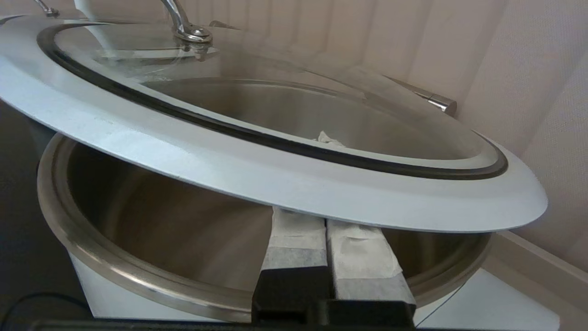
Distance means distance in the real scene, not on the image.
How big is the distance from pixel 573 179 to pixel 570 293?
0.362 feet

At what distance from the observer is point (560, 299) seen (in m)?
0.286

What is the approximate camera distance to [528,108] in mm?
284

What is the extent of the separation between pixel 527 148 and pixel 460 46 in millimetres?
128

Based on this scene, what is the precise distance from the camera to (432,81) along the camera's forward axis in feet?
1.152

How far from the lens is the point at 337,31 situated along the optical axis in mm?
443

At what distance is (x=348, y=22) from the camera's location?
42.6cm

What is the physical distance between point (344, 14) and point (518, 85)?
0.815ft

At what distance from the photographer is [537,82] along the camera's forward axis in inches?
10.87

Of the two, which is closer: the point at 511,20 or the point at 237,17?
the point at 511,20

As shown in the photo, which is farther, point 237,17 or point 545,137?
point 237,17

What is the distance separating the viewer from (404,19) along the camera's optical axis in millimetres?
363

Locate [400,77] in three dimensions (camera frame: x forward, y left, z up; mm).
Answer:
(382, -136, 115)

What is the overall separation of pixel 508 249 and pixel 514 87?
0.171m

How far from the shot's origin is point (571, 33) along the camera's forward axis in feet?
0.833

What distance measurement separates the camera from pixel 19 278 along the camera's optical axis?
0.232 metres

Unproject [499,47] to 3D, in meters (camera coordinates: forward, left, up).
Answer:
(0.294, -0.205, 0.120)

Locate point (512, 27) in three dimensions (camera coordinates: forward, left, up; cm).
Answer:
(28.4, -21.0, 13.5)

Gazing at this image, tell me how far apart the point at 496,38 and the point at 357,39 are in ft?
0.581

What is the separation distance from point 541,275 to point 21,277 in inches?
18.58
